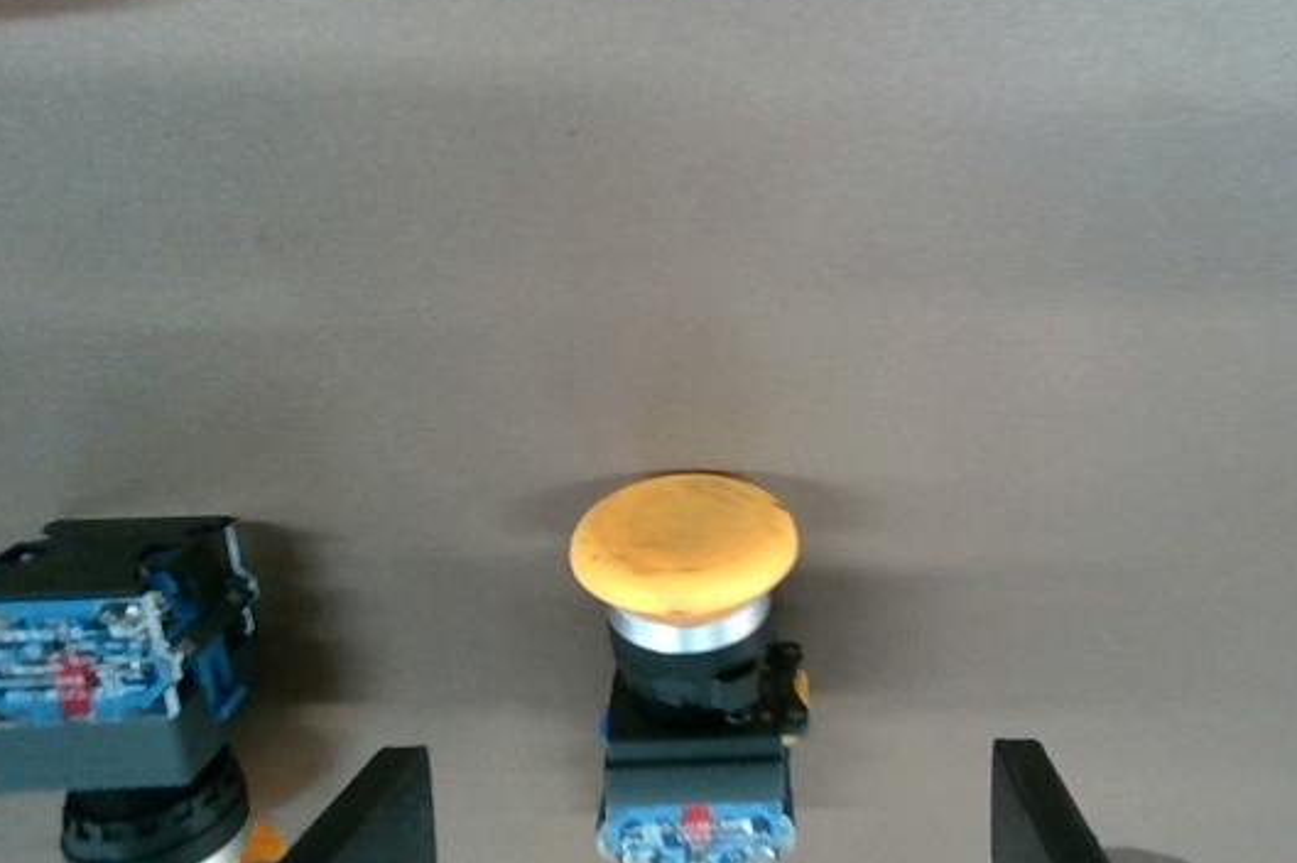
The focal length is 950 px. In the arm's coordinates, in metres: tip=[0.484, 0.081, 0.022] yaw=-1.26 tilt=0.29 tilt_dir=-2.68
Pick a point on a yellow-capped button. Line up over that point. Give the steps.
Yellow-capped button: at (685, 653)
Going straight down, the gripper lands at: (718, 749)
Offset right in the picture: about -0.004 m
Offset up in the picture: about 0.021 m
Picture right, in the arm's axes = (cos(yaw), sin(yaw)) = (cos(-1.26), sin(-1.26)) = (0.306, -0.952)
Picture up, in the arm's axes = (-sin(yaw), cos(yaw)) = (0.952, 0.306)
Move = offset right * picture right + offset up * picture up = -0.004 * (0.306, -0.952) + 0.021 * (0.952, 0.306) = (0.019, 0.010) m
New position = tip + move = (0.484, 0.081) + (0.019, 0.010) = (0.503, 0.091) m
Distance to move = sqrt(0.019^2 + 0.010^2) = 0.021 m
Lined up to begin with (within 0.02 m)? 0.021 >= 0.02, so no
